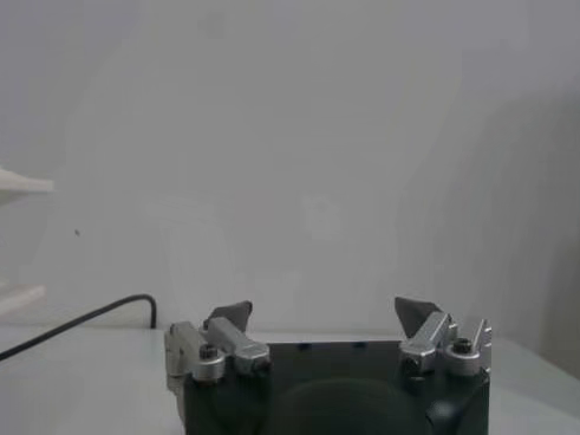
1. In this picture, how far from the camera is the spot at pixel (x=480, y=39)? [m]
0.562 meters
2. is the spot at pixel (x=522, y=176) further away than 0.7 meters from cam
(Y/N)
N
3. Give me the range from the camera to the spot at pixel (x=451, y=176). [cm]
57.0 centimeters
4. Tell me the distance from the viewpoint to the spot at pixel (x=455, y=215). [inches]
22.6 inches
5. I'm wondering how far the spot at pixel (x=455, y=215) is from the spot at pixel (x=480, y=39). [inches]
10.4 inches
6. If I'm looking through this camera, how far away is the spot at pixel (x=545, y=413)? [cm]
31.7 centimeters
